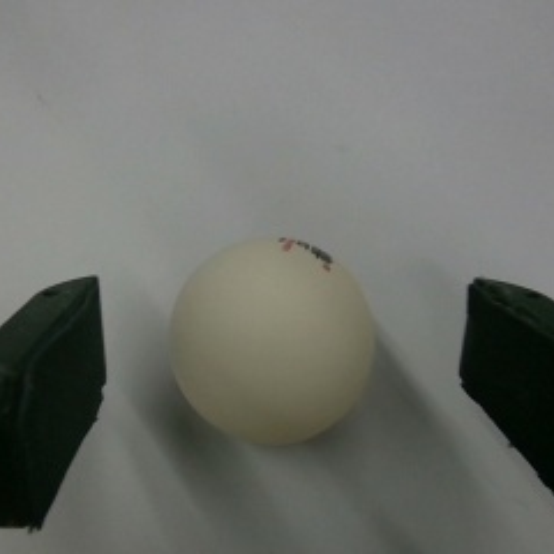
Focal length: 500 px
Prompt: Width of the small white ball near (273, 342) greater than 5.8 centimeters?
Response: No

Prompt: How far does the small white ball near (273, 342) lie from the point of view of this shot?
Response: Somewhere near 8.2 centimeters.

